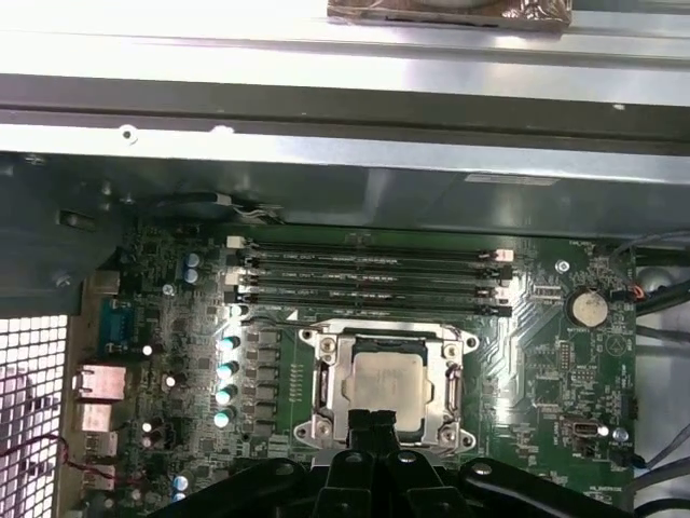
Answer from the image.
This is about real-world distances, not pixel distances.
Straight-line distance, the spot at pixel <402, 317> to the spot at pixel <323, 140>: 6.3 inches.
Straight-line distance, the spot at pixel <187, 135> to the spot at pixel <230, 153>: 0.4 inches.
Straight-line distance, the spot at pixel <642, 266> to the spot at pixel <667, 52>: 5.8 inches.
